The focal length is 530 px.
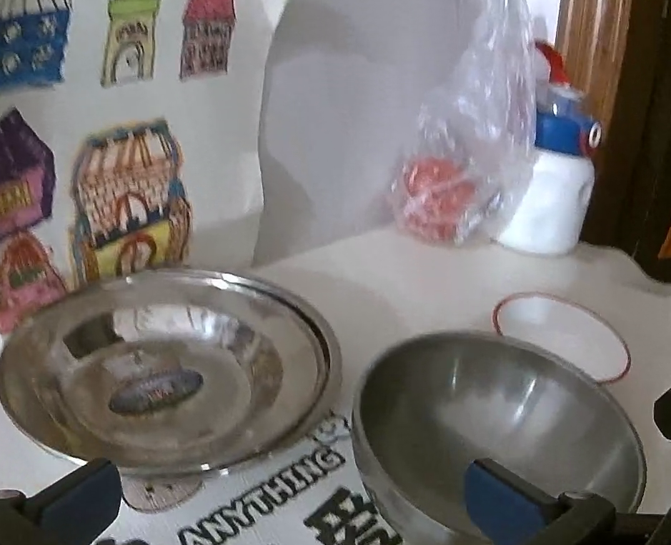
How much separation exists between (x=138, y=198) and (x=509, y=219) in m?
0.317

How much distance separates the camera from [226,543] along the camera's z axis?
0.188 metres

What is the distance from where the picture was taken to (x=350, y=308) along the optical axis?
36.2 cm

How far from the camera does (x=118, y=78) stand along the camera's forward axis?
26.6cm

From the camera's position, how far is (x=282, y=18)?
33.3cm

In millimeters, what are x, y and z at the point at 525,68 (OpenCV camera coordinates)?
(152, -164, 385)

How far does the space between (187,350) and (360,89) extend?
0.257 meters

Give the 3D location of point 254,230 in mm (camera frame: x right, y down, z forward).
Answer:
(-57, -30, 379)

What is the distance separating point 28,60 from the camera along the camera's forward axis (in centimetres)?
22.1

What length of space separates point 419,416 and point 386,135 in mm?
300

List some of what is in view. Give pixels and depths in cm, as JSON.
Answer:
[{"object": "deep brushed-steel bowl", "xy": [494, 422], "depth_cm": 22.6}]

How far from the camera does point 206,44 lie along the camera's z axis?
30.0cm

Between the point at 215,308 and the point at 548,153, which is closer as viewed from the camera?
the point at 215,308

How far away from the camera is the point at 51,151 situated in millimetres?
252

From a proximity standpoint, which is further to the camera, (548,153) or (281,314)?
(548,153)

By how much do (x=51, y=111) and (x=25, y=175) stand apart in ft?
0.121

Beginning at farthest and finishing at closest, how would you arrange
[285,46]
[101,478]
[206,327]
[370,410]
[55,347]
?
[285,46], [206,327], [55,347], [370,410], [101,478]

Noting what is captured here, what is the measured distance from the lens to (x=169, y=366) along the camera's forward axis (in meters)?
0.267
